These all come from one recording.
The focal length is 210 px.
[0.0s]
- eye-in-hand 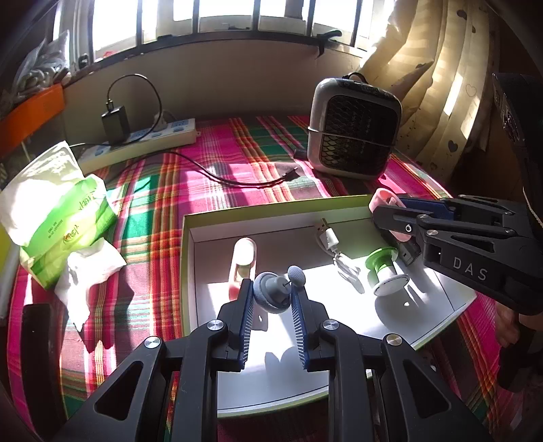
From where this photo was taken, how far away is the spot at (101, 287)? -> Approximately 14.5 centimetres.
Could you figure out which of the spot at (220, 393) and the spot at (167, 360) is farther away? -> The spot at (220, 393).
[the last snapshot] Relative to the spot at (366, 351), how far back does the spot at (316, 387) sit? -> Approximately 4.6 centimetres.
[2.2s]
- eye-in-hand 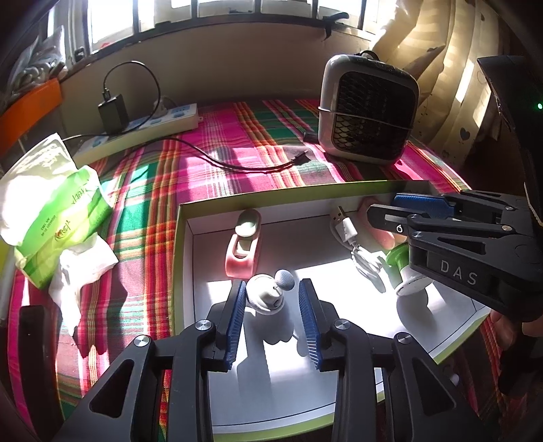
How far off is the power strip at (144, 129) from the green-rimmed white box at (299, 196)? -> Approximately 28.7 centimetres.
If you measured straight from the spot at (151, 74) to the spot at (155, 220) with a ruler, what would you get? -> Approximately 40.8 centimetres.
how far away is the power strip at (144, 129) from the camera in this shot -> Approximately 26.5 centimetres.
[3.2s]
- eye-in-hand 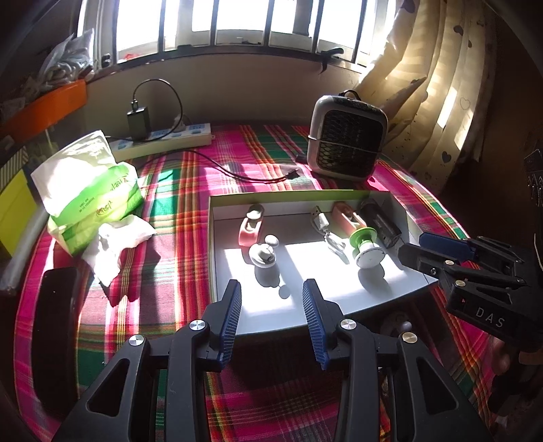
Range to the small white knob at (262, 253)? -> Approximately 18.8 centimetres.
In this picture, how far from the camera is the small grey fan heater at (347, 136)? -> Approximately 27.5 centimetres.
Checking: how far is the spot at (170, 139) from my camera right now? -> Approximately 35.0 centimetres.
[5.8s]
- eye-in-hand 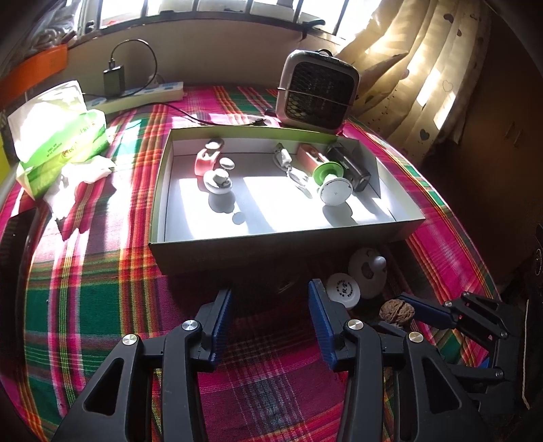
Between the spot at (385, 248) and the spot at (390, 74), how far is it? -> Approximately 61.3 centimetres.
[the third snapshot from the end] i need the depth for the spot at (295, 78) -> Approximately 41.7 centimetres.
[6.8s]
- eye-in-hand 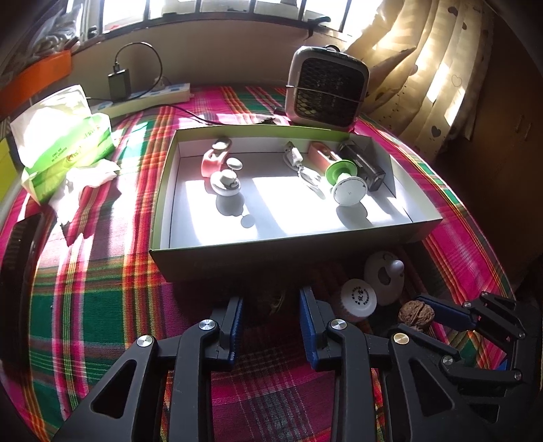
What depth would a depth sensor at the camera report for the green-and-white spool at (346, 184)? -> Approximately 16.9 centimetres.
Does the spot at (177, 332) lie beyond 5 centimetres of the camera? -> Yes.
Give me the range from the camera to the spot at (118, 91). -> Approximately 26.3 centimetres.
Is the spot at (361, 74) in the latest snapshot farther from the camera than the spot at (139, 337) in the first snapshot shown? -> Yes.
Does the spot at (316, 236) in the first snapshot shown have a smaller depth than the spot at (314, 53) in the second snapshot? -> Yes.
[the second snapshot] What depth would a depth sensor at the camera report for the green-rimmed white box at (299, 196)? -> Approximately 15.7 centimetres.
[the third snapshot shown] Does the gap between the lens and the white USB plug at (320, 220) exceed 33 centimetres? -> No.
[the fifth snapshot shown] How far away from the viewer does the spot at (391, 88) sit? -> Approximately 45.3 centimetres.
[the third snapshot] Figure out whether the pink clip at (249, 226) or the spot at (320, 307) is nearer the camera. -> The spot at (320, 307).
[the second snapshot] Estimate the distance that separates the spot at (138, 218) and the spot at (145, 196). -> Approximately 3.3 centimetres.
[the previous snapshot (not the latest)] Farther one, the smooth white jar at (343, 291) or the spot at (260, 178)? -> The spot at (260, 178).
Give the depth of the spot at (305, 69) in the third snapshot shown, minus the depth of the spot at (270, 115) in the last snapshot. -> 13.8 centimetres.
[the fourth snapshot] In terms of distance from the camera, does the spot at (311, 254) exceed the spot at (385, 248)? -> No.
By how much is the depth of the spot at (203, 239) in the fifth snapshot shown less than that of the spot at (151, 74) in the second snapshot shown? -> 17.3 centimetres.
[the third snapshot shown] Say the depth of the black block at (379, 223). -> Approximately 23.1 centimetres.
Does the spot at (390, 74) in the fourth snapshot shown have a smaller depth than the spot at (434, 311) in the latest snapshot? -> No.
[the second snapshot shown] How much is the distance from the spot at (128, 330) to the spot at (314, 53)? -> Approximately 60.5 centimetres.
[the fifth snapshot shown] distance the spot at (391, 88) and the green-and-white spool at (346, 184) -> Approximately 57.7 centimetres.
